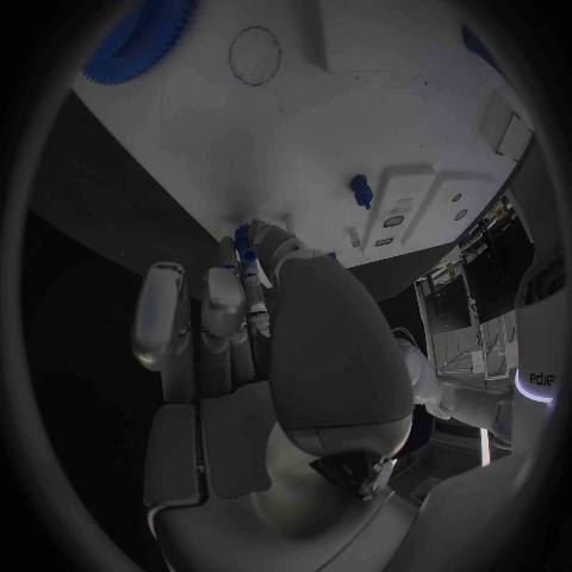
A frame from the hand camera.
depth of the spot at (162, 184)
Use centimeters. A rough figure will do. 9 centimetres
Which of the spot at (179, 213) and the spot at (192, 169) is the camera farther from? The spot at (179, 213)
Work out whether the spot at (378, 224) or the spot at (327, 187) is the more distant one. The spot at (378, 224)
